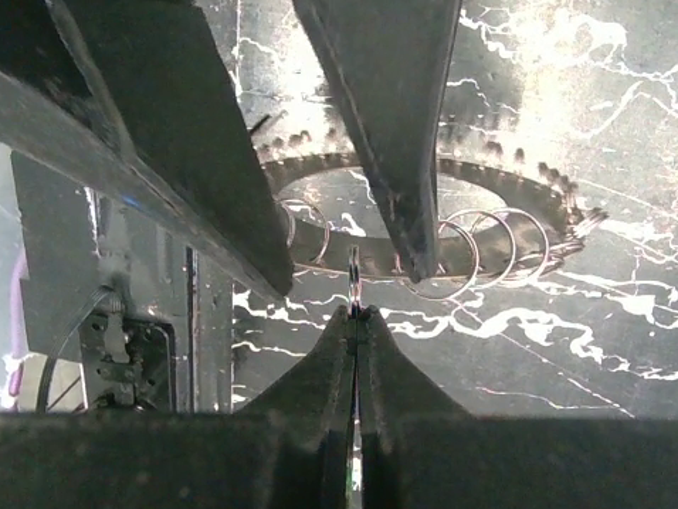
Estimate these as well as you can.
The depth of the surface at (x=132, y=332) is 16.1 inches.
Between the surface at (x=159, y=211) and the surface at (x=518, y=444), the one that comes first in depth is the surface at (x=518, y=444).
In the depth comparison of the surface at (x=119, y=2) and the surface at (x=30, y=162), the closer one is the surface at (x=119, y=2).
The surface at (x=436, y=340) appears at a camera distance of 14.4 inches.
